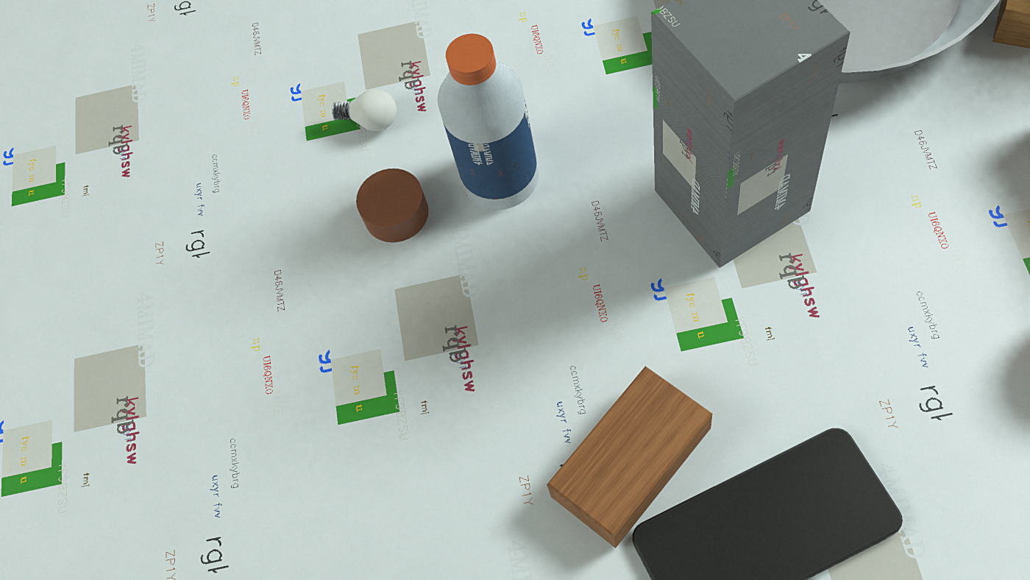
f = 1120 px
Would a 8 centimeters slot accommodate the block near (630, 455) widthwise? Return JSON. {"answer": true}
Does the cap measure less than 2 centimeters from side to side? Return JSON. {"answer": false}
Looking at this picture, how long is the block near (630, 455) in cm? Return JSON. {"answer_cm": 10.1}
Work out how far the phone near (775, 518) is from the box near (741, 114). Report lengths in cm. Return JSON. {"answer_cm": 24.7}
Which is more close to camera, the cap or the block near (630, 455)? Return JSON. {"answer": "block"}
